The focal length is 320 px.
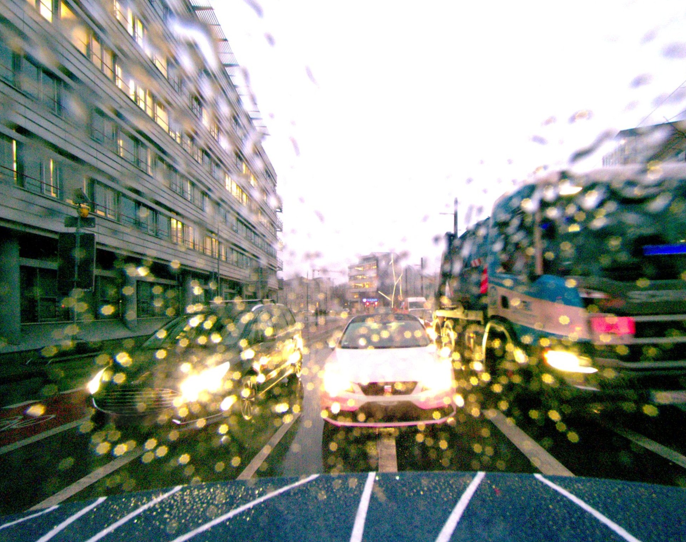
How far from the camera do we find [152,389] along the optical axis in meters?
3.78

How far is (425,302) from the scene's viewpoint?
30.8 metres

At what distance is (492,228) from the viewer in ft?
16.2

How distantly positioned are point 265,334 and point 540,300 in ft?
14.8

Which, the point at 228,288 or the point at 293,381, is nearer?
the point at 293,381

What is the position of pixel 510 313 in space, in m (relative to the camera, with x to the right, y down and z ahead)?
(2.27, 0.57, 4.11)

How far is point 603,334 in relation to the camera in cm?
316

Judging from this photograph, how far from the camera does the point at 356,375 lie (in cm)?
390

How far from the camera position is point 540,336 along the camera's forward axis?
3413 mm

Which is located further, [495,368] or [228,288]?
[228,288]

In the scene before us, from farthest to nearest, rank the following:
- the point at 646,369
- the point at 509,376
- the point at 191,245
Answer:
the point at 191,245 → the point at 509,376 → the point at 646,369

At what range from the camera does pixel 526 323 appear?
371 cm

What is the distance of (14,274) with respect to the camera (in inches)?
482

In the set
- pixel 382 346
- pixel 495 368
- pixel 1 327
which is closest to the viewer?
pixel 495 368

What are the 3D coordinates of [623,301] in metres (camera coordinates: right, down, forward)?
(3.07, 0.32, 3.24)

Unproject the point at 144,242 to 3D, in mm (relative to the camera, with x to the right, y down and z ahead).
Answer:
(-10465, -1349, 18655)

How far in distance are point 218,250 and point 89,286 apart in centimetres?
1595

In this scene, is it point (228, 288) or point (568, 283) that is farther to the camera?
point (228, 288)

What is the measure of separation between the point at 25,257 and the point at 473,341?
54.4 ft

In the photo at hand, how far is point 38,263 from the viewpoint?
13829 mm

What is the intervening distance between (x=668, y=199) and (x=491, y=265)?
2232mm

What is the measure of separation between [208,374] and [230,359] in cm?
35

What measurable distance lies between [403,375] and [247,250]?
33.9 m
